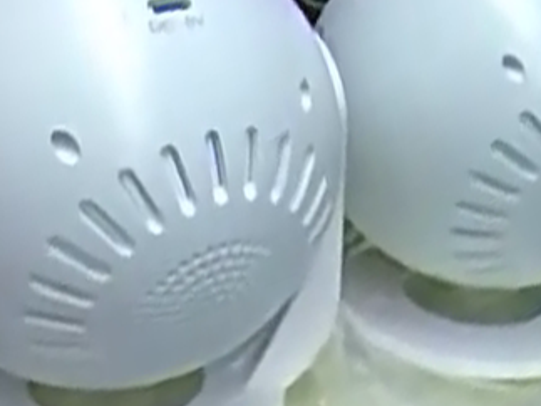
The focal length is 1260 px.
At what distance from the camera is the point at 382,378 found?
347 millimetres

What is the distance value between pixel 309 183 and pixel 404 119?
62 millimetres

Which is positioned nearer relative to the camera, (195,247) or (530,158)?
(195,247)

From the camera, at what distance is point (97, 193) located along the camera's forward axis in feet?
0.798

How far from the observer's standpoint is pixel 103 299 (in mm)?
251

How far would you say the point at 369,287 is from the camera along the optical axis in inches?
15.19

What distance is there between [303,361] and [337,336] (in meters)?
0.017

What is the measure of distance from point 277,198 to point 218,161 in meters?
0.016

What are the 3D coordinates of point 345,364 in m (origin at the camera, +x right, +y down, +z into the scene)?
(0.020, 0.043, 0.340)

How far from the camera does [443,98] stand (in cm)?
31.3

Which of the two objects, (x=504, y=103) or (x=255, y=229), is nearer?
(x=255, y=229)

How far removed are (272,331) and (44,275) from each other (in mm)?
85

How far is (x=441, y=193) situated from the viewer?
32.2 centimetres

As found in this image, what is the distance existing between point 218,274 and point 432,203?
8.5 centimetres

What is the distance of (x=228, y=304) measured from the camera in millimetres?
273

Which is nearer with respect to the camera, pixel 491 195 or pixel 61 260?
pixel 61 260

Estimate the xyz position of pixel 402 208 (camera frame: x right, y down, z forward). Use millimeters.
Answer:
(35, 2, 339)

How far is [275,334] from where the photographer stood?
321mm

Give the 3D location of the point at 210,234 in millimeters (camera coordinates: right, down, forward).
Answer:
(-12, 6, 253)

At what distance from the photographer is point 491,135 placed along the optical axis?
1.022ft

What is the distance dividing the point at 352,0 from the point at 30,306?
129mm
